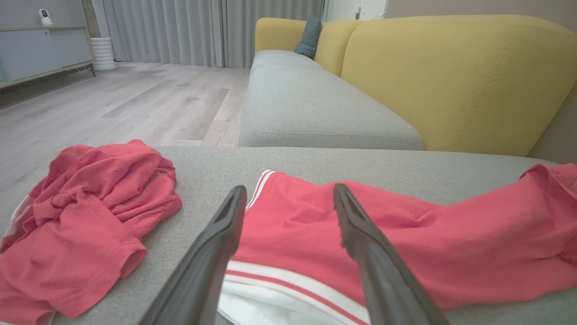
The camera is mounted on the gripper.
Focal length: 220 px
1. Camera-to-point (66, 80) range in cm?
212.8 cm
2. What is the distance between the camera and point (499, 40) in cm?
51.4 cm
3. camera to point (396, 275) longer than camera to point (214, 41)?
no
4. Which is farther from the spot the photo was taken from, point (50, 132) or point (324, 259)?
point (50, 132)
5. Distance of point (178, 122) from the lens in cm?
145.2 cm
